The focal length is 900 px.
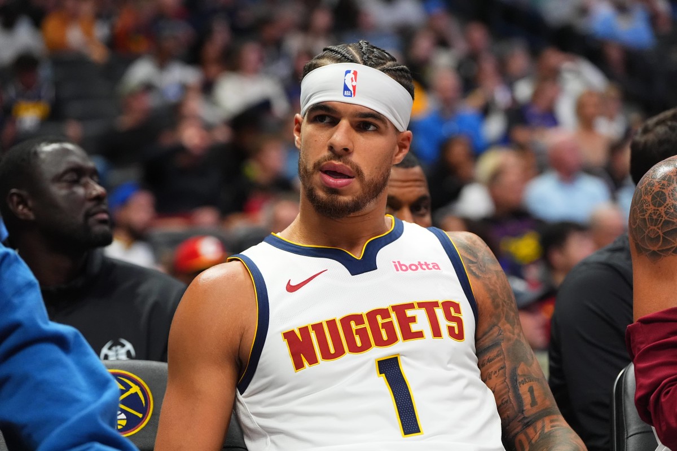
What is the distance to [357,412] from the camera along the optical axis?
249cm

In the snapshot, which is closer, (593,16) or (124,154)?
(124,154)

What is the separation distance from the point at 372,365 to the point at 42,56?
9015mm

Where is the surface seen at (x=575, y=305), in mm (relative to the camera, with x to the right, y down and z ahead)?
(880, 297, 3328)

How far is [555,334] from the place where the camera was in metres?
3.40

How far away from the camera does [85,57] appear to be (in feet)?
34.7

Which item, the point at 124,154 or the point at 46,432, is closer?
the point at 46,432

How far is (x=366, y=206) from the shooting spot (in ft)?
9.18

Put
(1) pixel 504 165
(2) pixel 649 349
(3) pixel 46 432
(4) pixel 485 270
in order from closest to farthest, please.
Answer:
(3) pixel 46 432 < (2) pixel 649 349 < (4) pixel 485 270 < (1) pixel 504 165

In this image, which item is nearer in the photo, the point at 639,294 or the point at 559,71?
the point at 639,294

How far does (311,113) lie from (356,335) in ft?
2.38

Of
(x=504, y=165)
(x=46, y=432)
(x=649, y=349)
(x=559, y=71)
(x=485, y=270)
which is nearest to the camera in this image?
(x=46, y=432)

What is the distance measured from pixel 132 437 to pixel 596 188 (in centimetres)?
688

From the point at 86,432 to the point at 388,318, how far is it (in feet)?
4.17

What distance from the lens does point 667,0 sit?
49.2 feet

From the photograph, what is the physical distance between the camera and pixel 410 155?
153 inches

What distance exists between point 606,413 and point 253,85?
312 inches

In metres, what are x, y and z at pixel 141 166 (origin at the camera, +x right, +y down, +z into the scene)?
(-1.91, -0.57, 8.69)

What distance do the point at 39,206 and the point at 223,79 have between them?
693 centimetres

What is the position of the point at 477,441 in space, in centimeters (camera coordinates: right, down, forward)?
(39, 61, 253)

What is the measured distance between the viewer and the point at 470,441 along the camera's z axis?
2.52 metres

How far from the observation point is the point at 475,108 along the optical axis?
36.3 ft

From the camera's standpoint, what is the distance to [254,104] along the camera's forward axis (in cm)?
952
